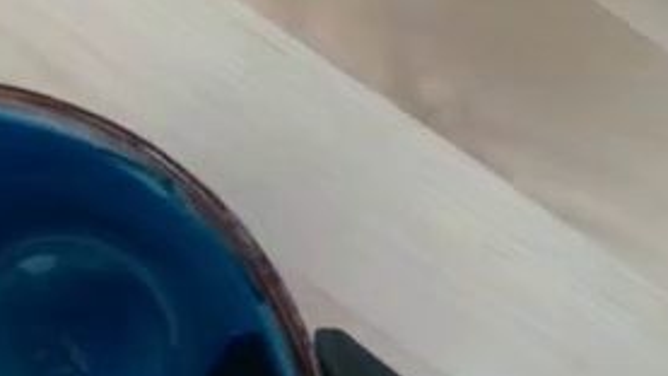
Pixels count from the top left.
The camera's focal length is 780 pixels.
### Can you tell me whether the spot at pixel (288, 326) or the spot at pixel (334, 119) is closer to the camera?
the spot at pixel (288, 326)

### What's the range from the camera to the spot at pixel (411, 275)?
Its depth is about 18.8 cm.

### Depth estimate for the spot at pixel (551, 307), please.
Somewhere near 19.3 cm.

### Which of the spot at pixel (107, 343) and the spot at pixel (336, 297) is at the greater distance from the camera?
The spot at pixel (336, 297), I'd say.

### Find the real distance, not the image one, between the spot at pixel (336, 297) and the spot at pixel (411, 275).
Close to 1.8 cm.

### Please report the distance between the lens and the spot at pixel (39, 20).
That's 17.6 cm.

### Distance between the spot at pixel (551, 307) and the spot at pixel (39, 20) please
It comes to 13.7 cm.

